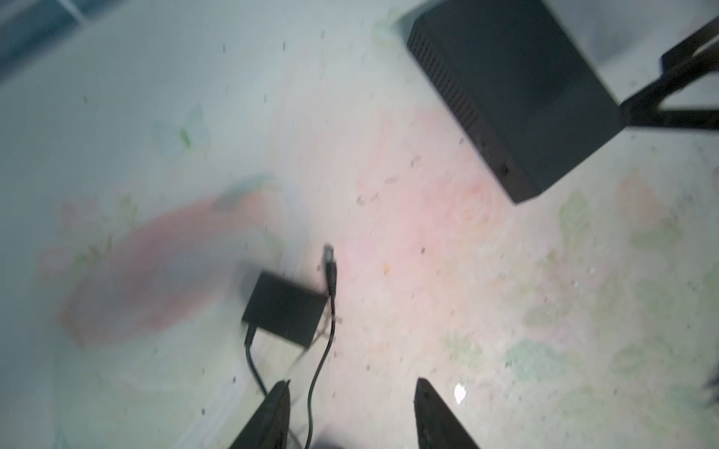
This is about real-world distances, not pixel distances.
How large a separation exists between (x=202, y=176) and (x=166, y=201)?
31 mm

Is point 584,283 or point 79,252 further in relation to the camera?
point 584,283

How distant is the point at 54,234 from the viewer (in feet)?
0.61

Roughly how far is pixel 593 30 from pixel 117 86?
1.379 feet

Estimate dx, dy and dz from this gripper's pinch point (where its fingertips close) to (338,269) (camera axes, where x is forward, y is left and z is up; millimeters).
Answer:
(105, 8, 32)

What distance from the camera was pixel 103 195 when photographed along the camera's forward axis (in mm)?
192

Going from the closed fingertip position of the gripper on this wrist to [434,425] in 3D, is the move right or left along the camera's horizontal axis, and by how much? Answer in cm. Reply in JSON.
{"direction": "right", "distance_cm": 2.4}

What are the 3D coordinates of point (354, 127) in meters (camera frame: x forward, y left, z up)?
(0.211, -0.003, 0.092)

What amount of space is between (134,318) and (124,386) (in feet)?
0.15

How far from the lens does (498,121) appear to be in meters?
0.20

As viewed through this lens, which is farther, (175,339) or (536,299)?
(536,299)

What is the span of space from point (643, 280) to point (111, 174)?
444mm

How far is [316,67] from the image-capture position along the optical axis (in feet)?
0.70

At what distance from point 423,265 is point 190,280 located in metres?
0.18

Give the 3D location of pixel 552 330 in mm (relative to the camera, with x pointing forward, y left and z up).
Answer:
(206, -167, -66)

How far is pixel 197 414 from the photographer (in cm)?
18.2

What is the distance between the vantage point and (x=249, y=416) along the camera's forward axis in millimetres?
184

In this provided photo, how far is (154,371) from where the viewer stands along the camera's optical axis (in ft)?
0.60

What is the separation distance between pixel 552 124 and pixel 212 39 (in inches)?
11.19

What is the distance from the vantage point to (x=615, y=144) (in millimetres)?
228

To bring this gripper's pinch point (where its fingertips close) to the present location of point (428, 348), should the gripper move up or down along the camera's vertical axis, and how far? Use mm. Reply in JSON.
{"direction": "down", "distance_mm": 25}

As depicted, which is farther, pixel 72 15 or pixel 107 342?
pixel 72 15

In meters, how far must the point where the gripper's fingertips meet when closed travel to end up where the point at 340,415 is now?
0.12

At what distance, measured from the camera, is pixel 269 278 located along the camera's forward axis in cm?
17.4

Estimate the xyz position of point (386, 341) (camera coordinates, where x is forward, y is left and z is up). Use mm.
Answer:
(196, -28, -70)
